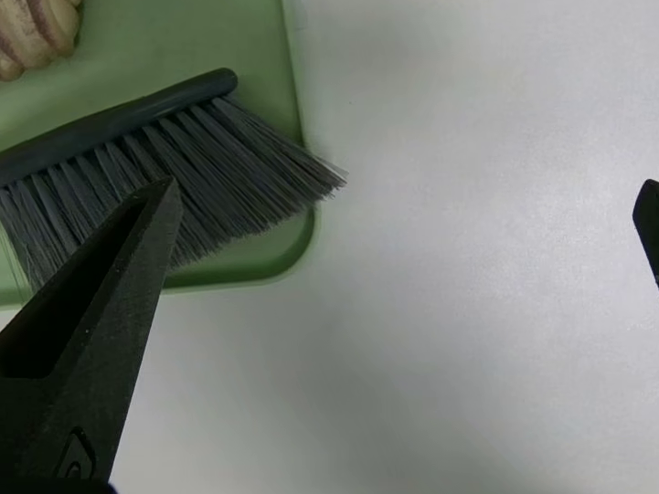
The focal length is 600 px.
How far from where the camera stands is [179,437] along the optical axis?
1.071ft

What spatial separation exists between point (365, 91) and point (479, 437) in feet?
0.597

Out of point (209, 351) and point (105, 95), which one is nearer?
point (105, 95)

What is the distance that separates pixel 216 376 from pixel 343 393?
66 mm

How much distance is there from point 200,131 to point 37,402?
17.6 centimetres

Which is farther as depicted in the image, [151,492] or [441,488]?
[151,492]

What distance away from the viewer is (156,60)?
0.267m

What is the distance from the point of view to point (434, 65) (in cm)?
25.3

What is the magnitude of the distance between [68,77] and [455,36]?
176mm

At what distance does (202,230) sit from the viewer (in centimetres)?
23.8

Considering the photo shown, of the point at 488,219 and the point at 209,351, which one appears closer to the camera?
the point at 488,219

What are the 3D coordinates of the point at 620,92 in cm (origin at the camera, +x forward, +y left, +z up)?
(24.5, -12.4, 6.6)

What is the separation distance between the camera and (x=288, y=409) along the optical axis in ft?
1.025

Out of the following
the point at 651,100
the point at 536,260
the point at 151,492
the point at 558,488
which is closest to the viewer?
the point at 651,100

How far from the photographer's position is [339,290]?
0.948 ft

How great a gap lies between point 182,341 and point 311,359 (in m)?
0.067

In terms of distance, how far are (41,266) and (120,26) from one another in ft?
0.368

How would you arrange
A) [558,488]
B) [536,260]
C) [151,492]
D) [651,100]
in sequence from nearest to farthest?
1. [651,100]
2. [536,260]
3. [558,488]
4. [151,492]

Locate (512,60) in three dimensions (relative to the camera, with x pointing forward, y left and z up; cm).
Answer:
(24.8, -7.8, 8.0)

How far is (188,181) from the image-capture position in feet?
0.774

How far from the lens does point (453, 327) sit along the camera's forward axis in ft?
0.941

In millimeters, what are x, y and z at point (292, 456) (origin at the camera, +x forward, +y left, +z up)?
(320, 20, -111)

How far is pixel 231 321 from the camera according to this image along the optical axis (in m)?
0.302
